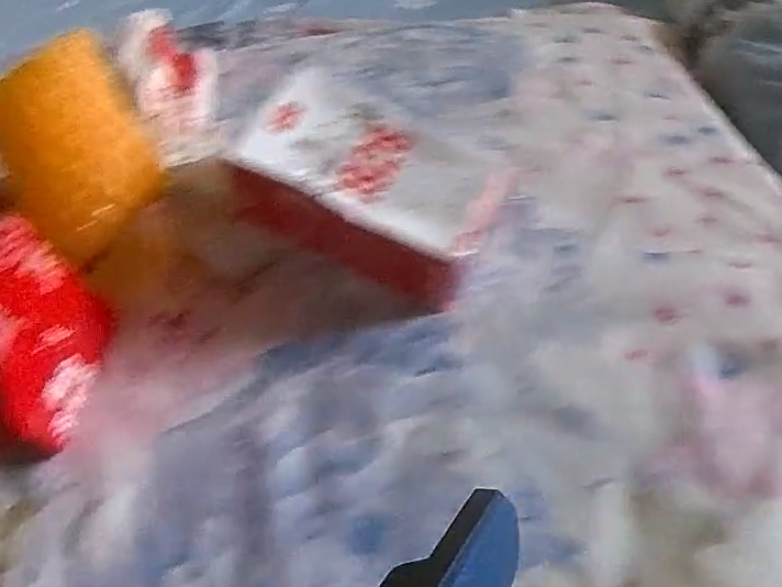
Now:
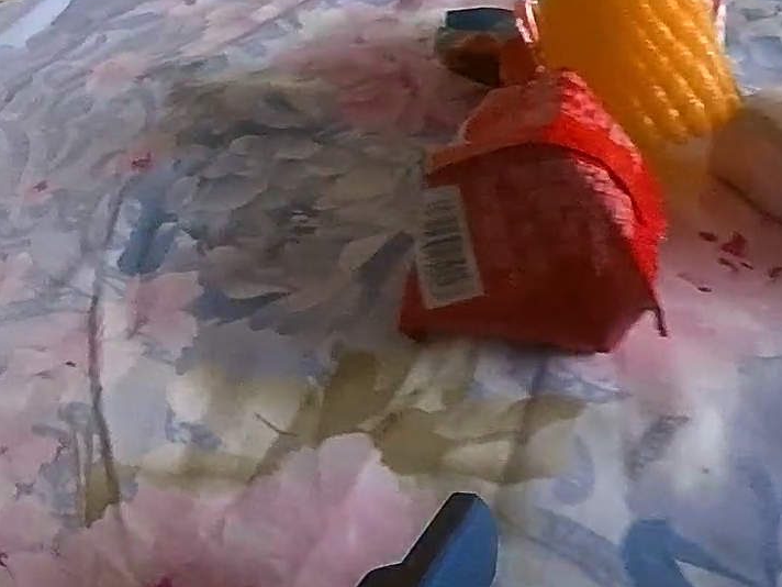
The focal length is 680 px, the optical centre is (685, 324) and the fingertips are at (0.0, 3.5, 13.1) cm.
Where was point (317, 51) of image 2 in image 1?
out of view
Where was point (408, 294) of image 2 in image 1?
out of view
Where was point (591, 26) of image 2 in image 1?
[22, 165]
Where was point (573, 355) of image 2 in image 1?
[41, 460]
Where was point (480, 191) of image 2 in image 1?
out of view
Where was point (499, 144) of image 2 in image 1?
out of view
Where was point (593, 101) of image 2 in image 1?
[20, 237]
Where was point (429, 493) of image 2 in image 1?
out of view
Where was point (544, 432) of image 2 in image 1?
[20, 530]
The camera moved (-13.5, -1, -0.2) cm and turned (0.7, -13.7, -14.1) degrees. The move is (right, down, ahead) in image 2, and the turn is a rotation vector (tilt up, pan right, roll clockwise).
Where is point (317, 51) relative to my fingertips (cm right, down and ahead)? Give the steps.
In image 1: out of view, so can't triangulate
Depth by eye: about 26.0 cm
Right of the camera: about -16.9 cm
Down from the camera: about -12.5 cm
Offset = (right, down, depth) - fingertips = (-16.9, -12.5, 26.0) - (0.0, 3.5, 13.1) = (-16.9, -16.0, 12.9) cm
Between the fingers? no
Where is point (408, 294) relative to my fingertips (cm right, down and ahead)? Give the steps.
In image 1: out of view, so can't triangulate
Depth by eye: about 16.7 cm
Right of the camera: about -7.3 cm
Down from the camera: about -0.8 cm
Offset = (right, down, depth) - fingertips = (-7.3, -0.8, 16.7) - (0.0, 3.5, 13.1) = (-7.3, -4.3, 3.6) cm
Between the fingers? no
